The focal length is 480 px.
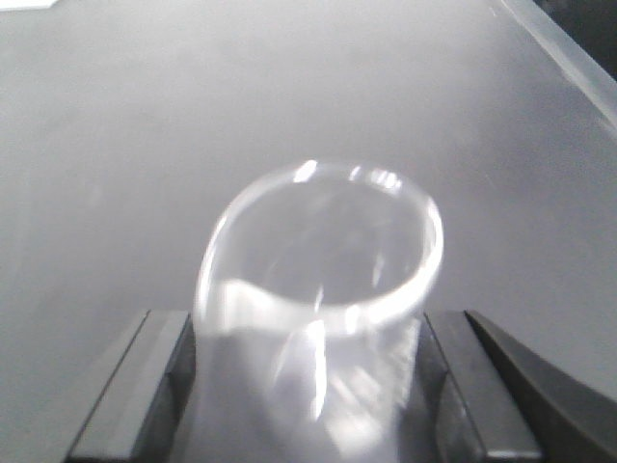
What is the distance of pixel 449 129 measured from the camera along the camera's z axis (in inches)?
9.78

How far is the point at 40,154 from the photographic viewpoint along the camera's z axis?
0.831 ft

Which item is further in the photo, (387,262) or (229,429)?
(387,262)

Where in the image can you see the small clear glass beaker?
(328,261)

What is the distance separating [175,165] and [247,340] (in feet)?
0.377

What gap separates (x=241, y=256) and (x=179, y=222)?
37 millimetres

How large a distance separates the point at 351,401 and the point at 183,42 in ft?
1.031

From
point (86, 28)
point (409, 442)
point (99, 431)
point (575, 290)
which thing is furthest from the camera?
point (86, 28)

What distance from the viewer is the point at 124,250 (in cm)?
19.0

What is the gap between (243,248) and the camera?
0.185 meters

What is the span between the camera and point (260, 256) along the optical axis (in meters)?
0.175

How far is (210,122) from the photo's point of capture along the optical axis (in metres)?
0.270

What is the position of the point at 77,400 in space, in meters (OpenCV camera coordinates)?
(-0.039, 0.031, 0.081)

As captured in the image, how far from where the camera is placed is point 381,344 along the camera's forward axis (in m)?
0.139

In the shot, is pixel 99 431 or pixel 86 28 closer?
pixel 99 431

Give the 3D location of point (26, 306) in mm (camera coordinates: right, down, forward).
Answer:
(-101, 32, 174)

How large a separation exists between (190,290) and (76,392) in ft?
0.281

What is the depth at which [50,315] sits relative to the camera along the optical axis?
6.62 inches
